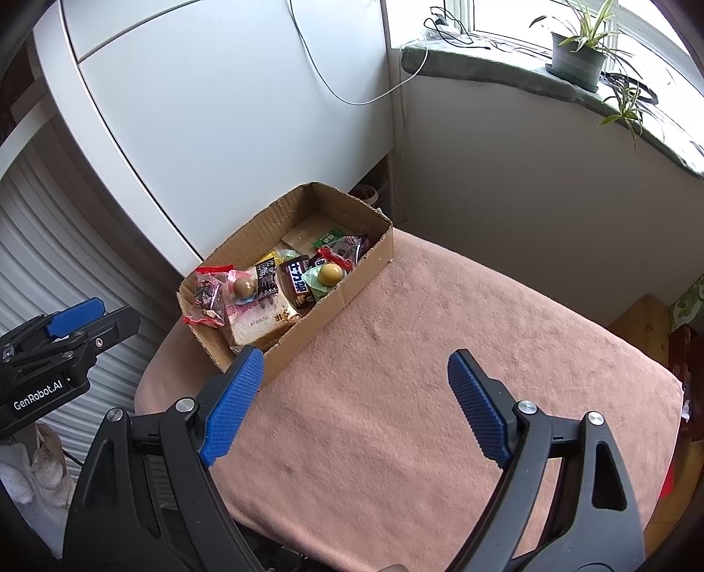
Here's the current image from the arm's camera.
sensor-to-spot at x=427, y=212 distance (cm) = 89
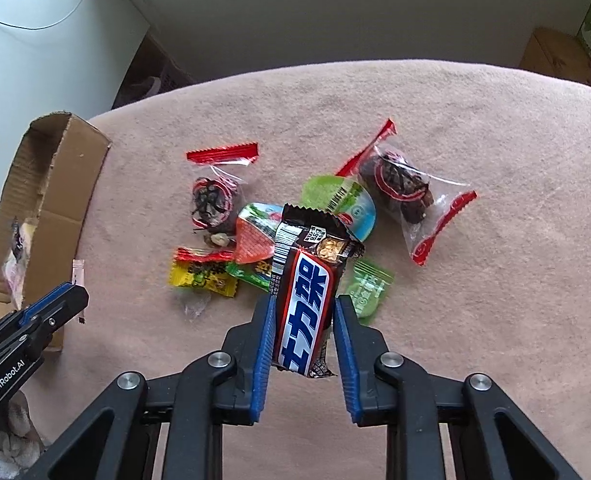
sensor-to-spot at x=172, y=108 distance (cm) = 25
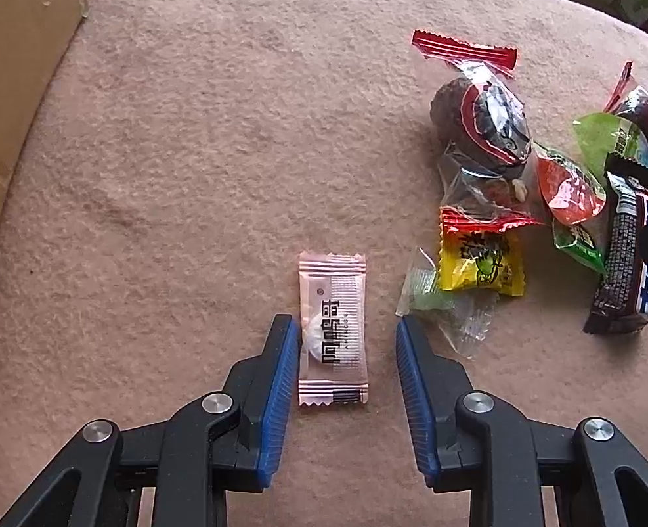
sensor-to-spot at x=390, y=25 distance (cm) = 16
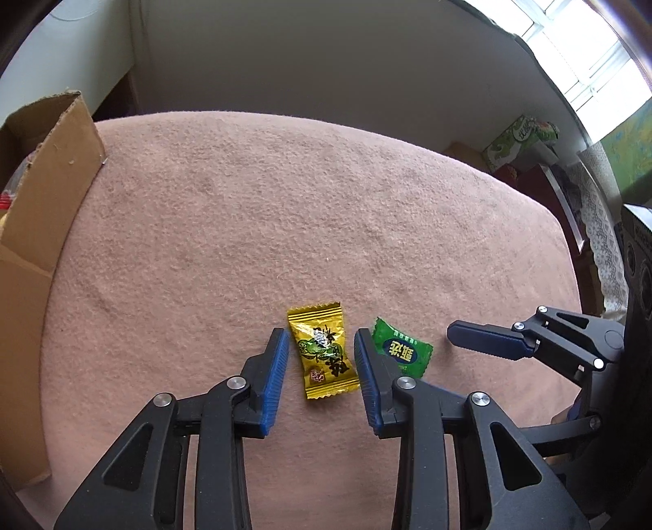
sensor-to-spot at x=203, y=215 distance (cm) = 13
